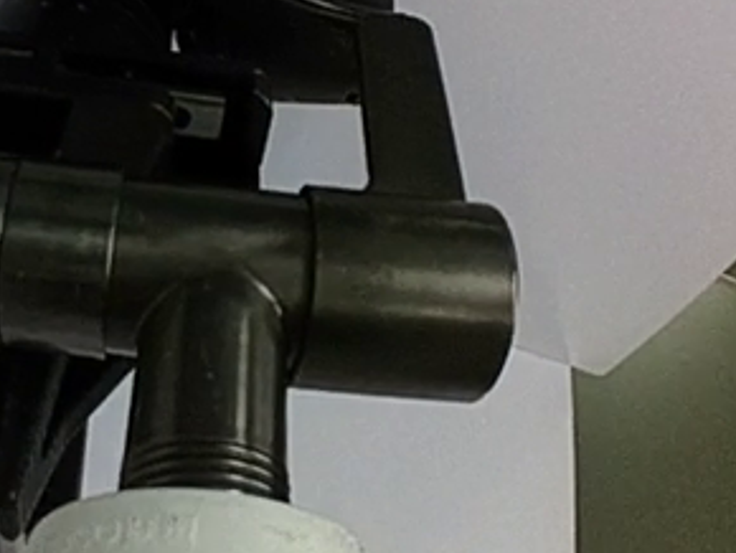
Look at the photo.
In terms of distance to the camera, which is greater: point <34, 331> or point <381, 36>?
Point <381, 36>.
distance point <496, 34> and point <381, 36>
22.4 inches.
whats closer to the camera point <496, 34> or point <219, 320>
Point <219, 320>.
